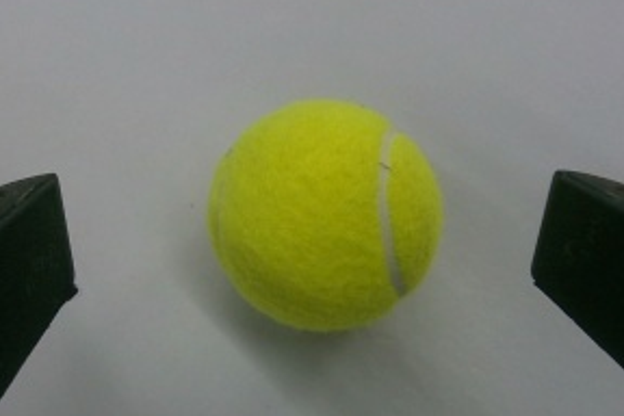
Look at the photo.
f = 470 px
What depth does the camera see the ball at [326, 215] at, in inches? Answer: Approx. 4.4 in.
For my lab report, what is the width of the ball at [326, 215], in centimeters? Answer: Approx. 6.1 cm.
